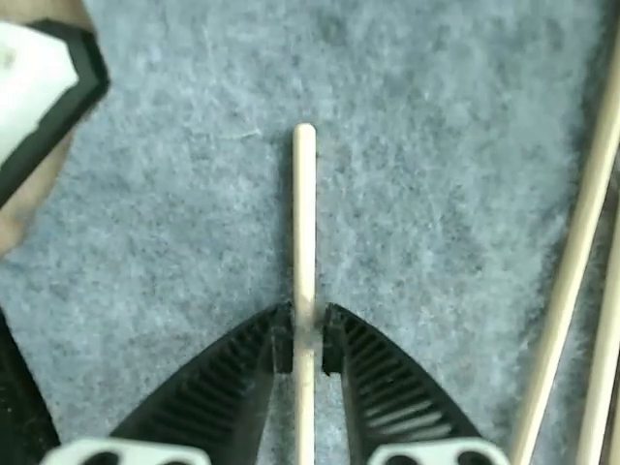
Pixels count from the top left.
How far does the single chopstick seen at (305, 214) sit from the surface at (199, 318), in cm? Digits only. 4
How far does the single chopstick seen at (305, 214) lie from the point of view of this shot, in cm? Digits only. 11
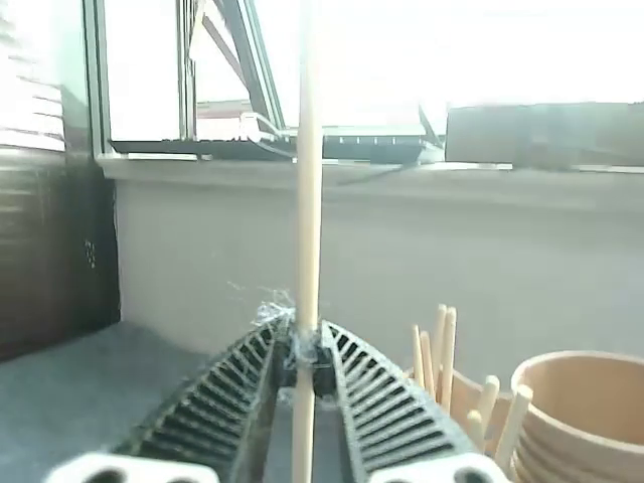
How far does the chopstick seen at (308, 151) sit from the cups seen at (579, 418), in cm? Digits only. 18
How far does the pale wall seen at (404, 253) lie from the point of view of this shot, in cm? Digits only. 49
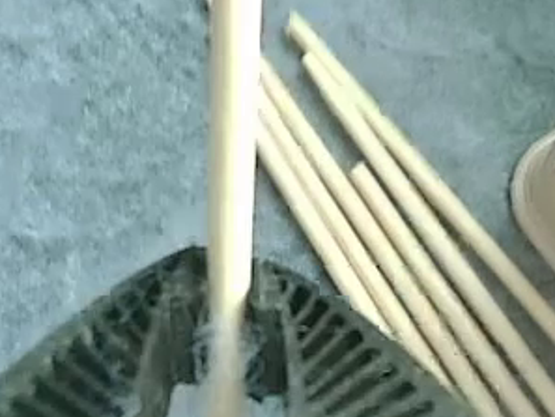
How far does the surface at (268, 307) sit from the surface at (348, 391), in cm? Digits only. 2
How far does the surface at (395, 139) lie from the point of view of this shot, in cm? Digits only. 25
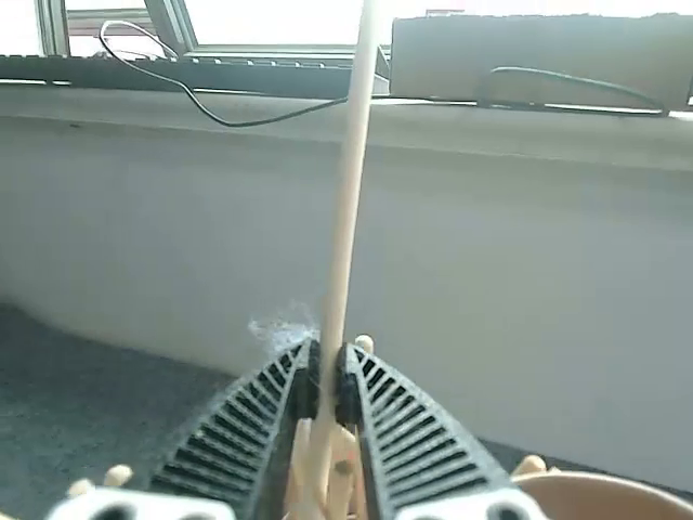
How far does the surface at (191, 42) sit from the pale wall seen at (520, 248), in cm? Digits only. 69
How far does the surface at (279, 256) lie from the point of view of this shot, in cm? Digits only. 43
